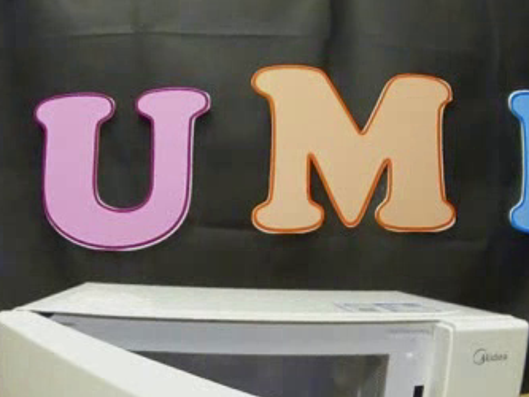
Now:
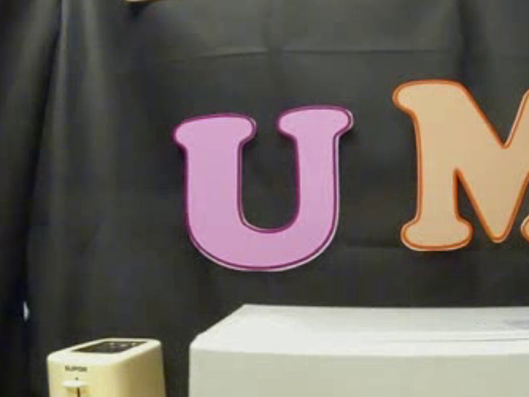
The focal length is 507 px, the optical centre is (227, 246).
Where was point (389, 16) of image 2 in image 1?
[260, 2]
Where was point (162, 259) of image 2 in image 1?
[20, 237]
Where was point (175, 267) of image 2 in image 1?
[32, 245]
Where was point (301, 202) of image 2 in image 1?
[154, 182]
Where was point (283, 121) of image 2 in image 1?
[142, 102]
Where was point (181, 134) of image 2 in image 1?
[42, 112]
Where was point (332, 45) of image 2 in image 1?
[200, 28]
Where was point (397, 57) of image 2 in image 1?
[263, 42]
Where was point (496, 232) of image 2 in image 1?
[349, 217]
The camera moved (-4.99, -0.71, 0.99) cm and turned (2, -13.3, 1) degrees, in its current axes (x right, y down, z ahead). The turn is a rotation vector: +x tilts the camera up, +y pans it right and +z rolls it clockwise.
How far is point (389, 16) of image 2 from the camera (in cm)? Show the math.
Same point in image 1: (260, 2)
Lens distortion: too large to triangulate
Estimated depth ≈ 75.4 cm
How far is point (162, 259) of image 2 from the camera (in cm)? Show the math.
Same point in image 1: (20, 237)
Lens distortion: too large to triangulate
Estimated depth ≈ 85.5 cm
